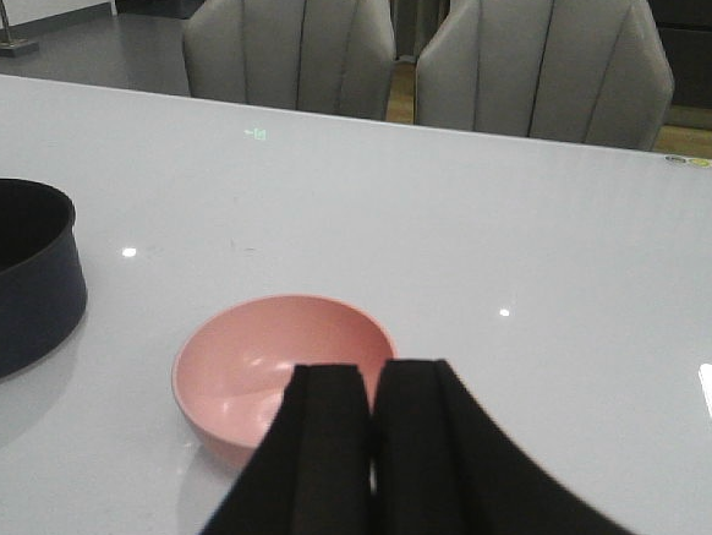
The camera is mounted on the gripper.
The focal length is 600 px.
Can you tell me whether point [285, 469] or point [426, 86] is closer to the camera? Point [285, 469]
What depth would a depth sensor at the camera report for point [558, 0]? 1120mm
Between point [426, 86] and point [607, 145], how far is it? 351mm
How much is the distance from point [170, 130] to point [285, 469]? 810mm
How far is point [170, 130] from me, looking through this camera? 824mm
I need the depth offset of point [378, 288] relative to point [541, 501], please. 456mm
